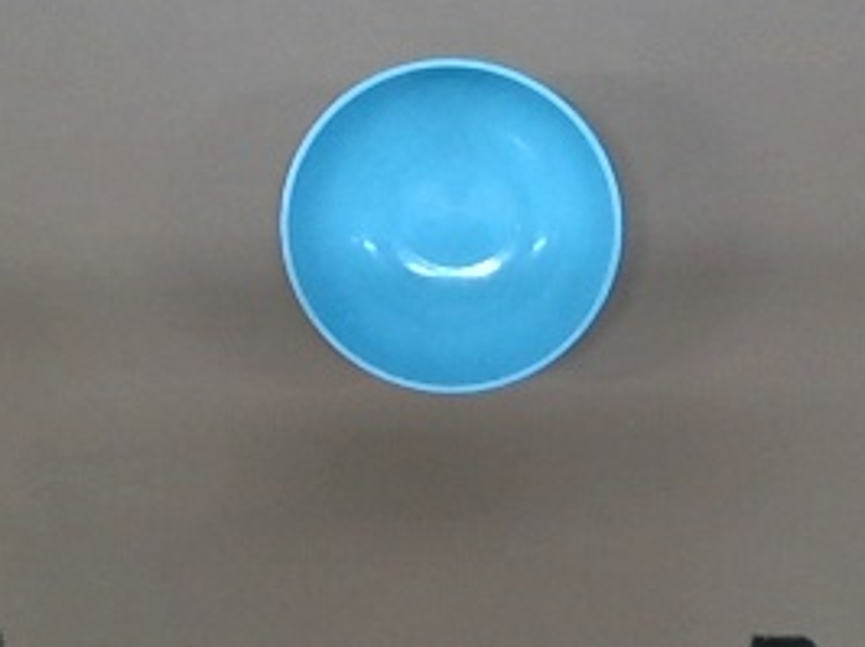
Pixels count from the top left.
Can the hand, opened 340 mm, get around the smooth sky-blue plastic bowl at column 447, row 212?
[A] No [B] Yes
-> B
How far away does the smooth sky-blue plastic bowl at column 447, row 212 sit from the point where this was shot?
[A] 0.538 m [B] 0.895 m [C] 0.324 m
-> A
